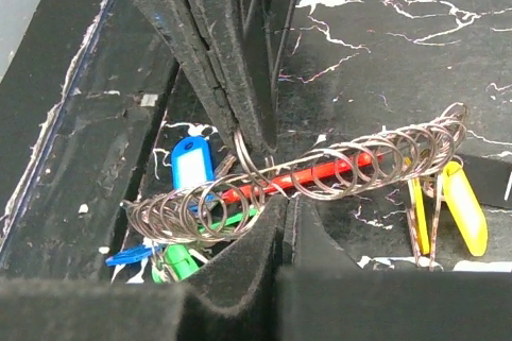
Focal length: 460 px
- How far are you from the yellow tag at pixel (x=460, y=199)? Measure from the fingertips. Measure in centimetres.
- Around 8.8 cm
